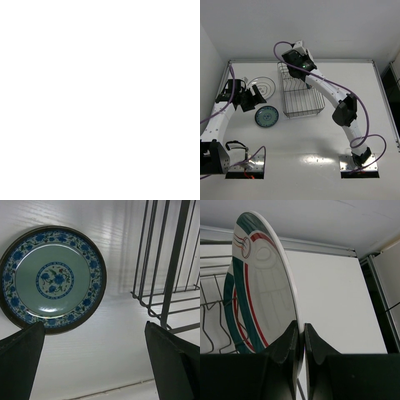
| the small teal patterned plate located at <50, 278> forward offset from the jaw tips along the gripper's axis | 11.7 cm |
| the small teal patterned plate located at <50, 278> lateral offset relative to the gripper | Left 6.4 cm |
